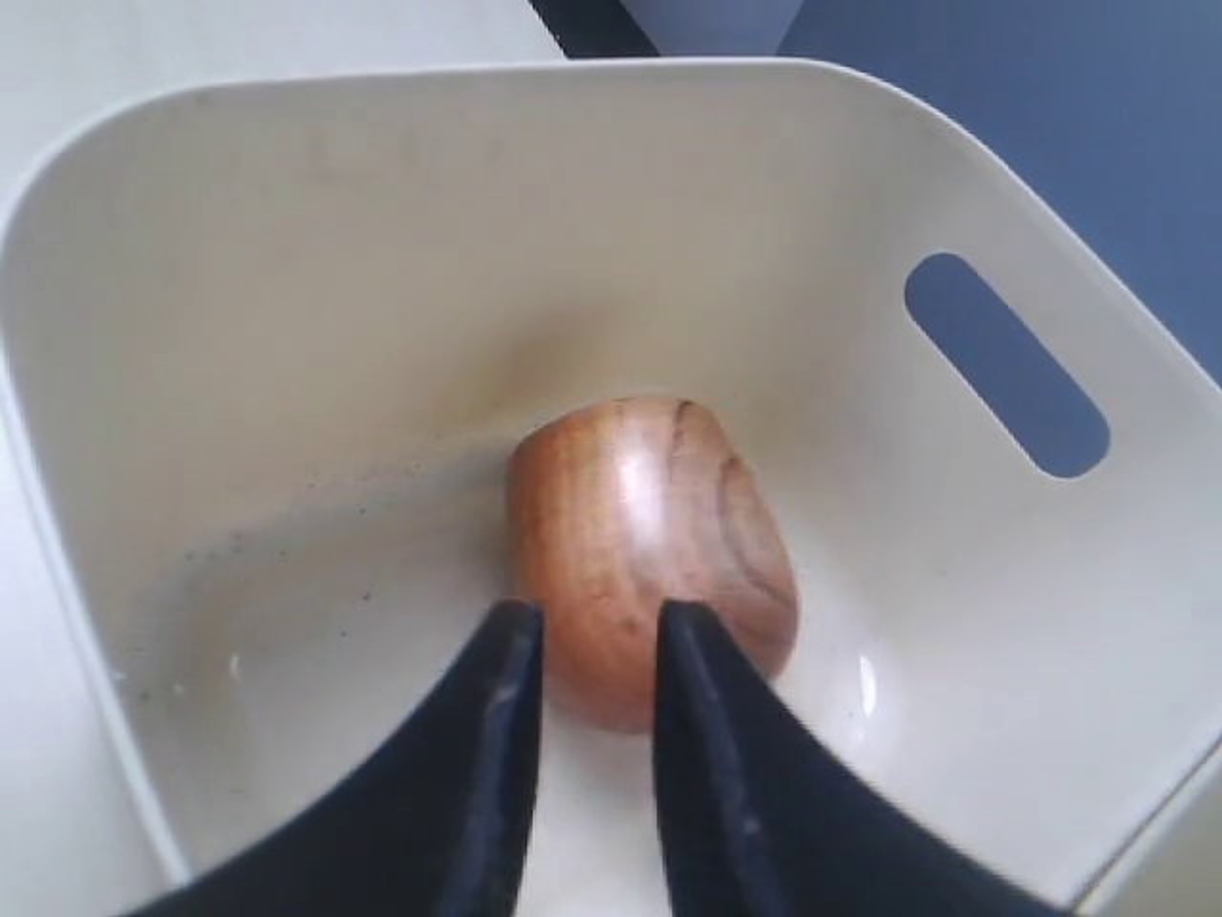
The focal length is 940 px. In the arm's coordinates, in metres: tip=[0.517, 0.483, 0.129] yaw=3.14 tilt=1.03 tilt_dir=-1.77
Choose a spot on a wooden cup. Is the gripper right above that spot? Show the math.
Wooden cup: at (650, 556)
Spot straight below the gripper: (400, 897)
Error right in the image: about 0.049 m
Error up in the image: about 0.077 m
Image right, in the arm's axes = (cos(yaw), sin(yaw)) = (cos(3.14), sin(3.14)) = (-1.000, 0.002)
Image up, in the arm's axes = (-sin(yaw), cos(yaw)) = (-0.002, -1.000)
Move = error right * image right + error up * image up = 0.049 * (-1.000, 0.002) + 0.077 * (-0.002, -1.000) = (-0.049, -0.077) m
Goal = tip + move = (0.517, 0.483) + (-0.049, -0.077) = (0.468, 0.406) m
Length of the move = sqrt((-0.049)^2 + (-0.077)^2) = 0.091 m
Lined up (within 0.02 m)? 0.091 >= 0.02, so no
